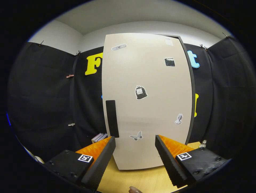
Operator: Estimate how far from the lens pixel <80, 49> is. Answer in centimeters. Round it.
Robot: 117
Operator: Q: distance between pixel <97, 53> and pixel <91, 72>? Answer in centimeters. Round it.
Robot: 32
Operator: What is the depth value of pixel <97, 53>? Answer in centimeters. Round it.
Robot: 103
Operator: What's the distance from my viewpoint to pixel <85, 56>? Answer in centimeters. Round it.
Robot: 107
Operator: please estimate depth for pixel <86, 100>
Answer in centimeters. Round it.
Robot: 99
